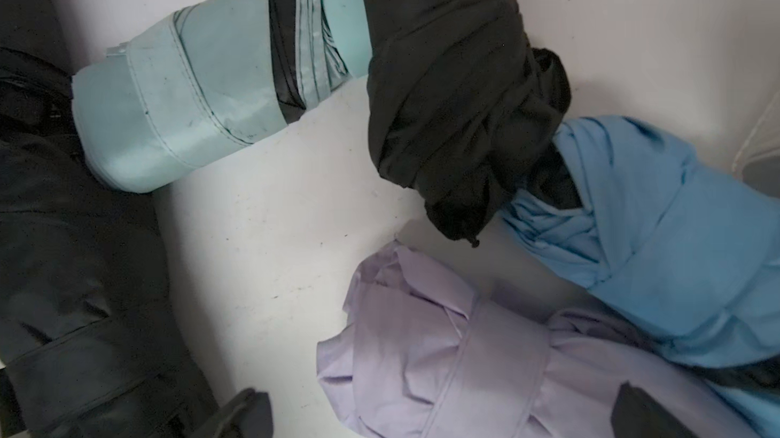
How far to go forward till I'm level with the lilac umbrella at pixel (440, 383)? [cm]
2.3 centimetres
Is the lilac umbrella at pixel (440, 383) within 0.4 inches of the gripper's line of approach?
no
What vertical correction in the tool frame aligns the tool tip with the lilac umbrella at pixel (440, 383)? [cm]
down: 2.1 centimetres
